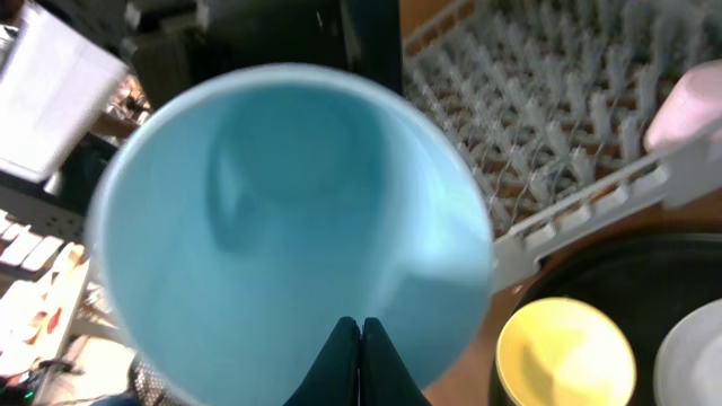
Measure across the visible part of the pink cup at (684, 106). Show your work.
Real span ≈ 4.7 cm
Opposite edges: (672, 89), (700, 127)
Span in the image = √((700 − 672)² + (127 − 89)²) = 47 px
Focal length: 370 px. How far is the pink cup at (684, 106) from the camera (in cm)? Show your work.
Depth = focal length × real span / span in the image = 370 × 4.7 / 47 = 37.0 cm
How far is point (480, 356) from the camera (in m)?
0.450
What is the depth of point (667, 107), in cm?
37.8
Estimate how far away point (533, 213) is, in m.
0.497
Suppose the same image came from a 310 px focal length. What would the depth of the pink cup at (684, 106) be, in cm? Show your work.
Depth = focal length × real span / span in the image = 310 × 4.7 / 47 = 31.0 cm
